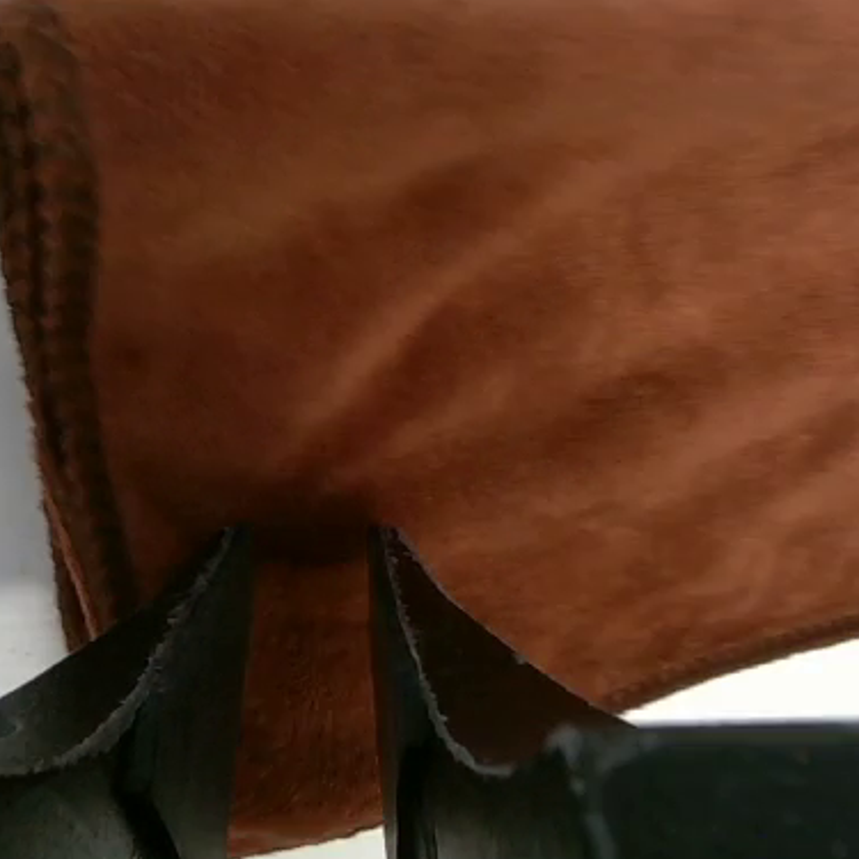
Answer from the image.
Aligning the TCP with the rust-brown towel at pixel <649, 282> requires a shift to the right.
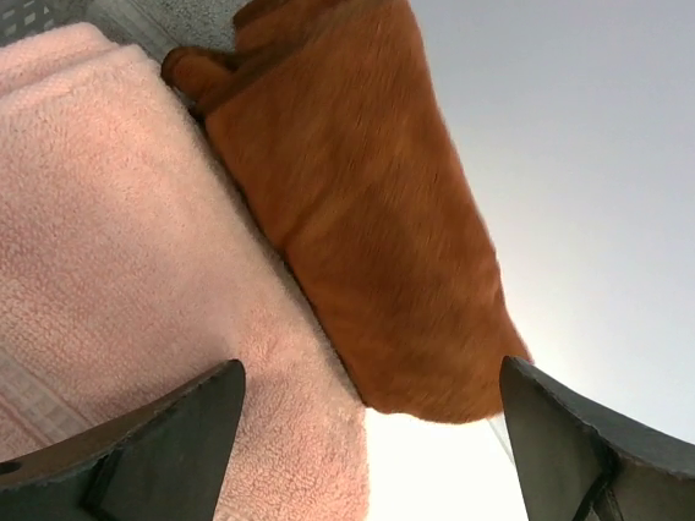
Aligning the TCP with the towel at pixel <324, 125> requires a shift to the left.
